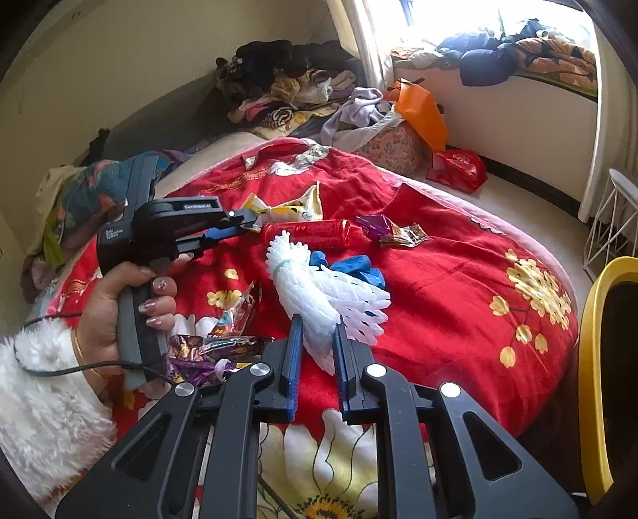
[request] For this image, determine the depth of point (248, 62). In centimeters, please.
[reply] 119 centimeters
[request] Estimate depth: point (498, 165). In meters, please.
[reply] 1.08 meters
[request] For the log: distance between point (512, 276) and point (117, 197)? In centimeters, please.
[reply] 149 centimeters
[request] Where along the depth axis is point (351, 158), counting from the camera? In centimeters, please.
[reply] 38 centimeters
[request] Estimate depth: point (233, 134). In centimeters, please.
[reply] 144 centimeters
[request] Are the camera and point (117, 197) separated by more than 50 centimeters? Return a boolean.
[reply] True
